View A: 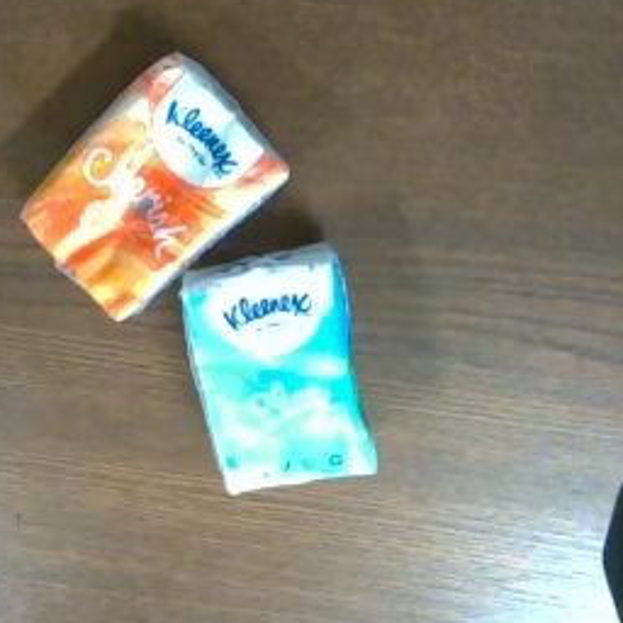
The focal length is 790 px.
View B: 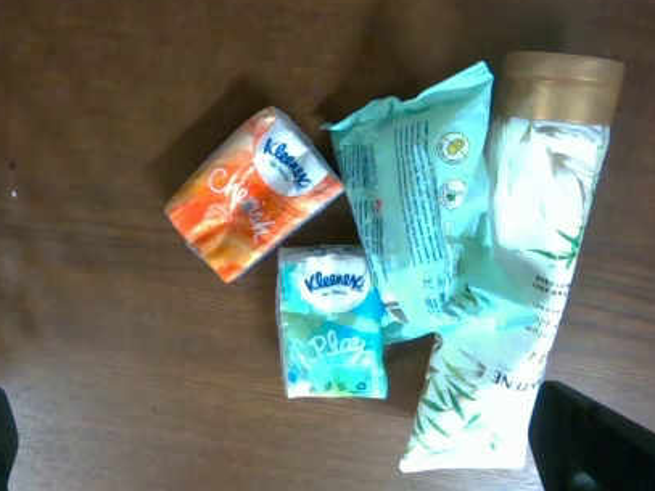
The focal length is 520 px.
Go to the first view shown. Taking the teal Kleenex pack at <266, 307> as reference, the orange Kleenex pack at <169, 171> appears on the left side in the photo.
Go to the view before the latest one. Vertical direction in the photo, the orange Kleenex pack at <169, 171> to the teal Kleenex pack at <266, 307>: down.
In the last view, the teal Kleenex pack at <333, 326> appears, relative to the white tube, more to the left.
